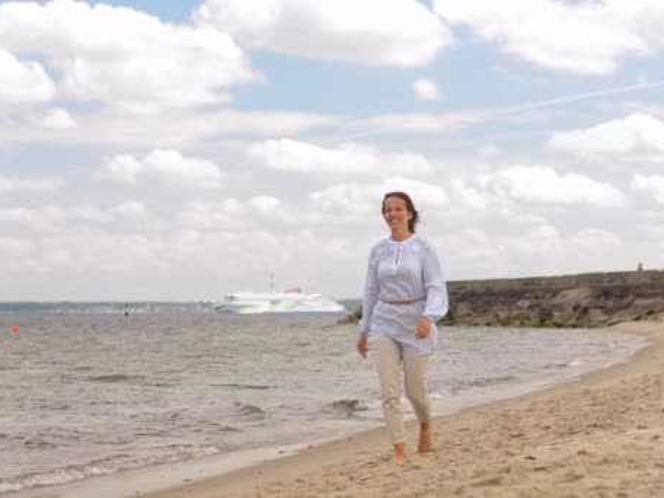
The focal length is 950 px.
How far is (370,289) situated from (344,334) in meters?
51.7

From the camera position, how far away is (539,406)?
11.8 meters

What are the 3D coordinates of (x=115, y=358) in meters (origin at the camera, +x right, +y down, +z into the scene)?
(-7.86, 4.00, 34.80)

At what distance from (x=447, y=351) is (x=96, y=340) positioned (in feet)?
102

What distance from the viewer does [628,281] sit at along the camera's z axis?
56.2 meters

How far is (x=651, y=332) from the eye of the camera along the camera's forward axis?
40.2 metres

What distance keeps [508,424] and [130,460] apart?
4.14 metres

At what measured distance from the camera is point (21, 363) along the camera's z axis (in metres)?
33.1

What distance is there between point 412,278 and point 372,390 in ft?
37.5

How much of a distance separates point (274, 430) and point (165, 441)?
160 centimetres

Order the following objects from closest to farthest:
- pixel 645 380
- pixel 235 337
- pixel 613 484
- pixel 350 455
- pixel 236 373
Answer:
pixel 613 484 → pixel 350 455 → pixel 645 380 → pixel 236 373 → pixel 235 337

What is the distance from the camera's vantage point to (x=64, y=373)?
2693 centimetres

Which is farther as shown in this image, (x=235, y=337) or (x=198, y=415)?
(x=235, y=337)

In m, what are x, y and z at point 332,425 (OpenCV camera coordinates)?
(0.01, 2.41, 12.93)

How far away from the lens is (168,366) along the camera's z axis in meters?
29.0

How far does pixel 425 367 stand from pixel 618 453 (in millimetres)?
1699

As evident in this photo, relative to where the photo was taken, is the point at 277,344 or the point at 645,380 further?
the point at 277,344

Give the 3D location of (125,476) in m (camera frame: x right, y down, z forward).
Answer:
(-2.05, 2.27, 9.53)

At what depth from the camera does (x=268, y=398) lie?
17542mm

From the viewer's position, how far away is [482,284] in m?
69.1

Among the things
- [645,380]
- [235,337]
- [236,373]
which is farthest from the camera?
[235,337]

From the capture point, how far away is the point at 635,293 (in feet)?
181

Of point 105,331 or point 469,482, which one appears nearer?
point 469,482
